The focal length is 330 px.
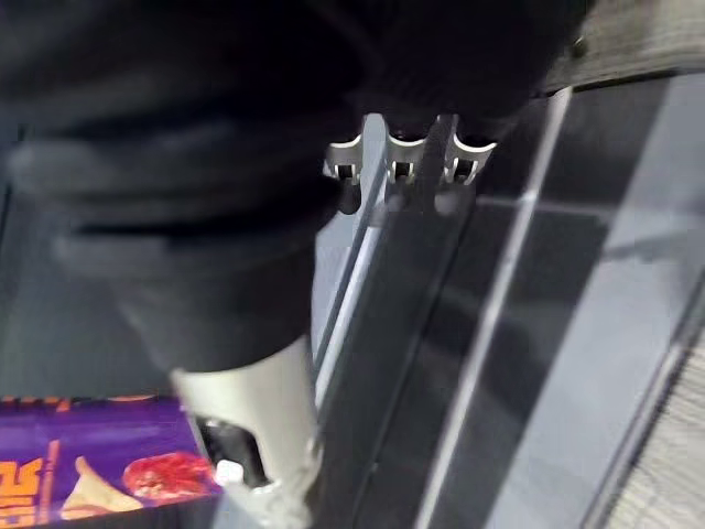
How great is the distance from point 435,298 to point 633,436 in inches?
12.26

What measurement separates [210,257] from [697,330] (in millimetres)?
471

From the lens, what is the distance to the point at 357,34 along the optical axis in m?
0.05

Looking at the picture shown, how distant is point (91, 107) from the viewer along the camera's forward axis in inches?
1.74

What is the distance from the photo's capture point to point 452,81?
0.07 metres

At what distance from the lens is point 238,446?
8.1 centimetres

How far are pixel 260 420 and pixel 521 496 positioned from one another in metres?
0.50

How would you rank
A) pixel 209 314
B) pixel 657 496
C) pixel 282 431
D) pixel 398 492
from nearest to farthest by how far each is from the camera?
pixel 209 314 < pixel 282 431 < pixel 657 496 < pixel 398 492

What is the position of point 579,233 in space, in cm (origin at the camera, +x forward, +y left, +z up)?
(43.2, -30.8, 5.7)

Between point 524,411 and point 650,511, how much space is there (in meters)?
0.21

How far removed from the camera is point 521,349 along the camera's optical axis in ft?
1.52

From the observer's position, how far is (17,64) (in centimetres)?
4.1

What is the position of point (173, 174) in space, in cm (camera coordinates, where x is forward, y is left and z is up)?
(4.9, 2.5, 1.5)

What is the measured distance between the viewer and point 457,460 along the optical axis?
50.3cm

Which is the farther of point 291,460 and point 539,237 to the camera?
point 539,237

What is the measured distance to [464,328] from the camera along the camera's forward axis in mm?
534

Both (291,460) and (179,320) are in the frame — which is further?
(291,460)

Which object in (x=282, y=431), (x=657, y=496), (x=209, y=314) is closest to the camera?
(x=209, y=314)

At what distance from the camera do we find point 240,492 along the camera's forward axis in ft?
0.29

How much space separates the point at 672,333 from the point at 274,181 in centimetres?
46.4

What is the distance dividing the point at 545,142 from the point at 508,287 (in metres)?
0.22

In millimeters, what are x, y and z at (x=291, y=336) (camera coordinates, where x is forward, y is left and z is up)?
(75, 12, -14)
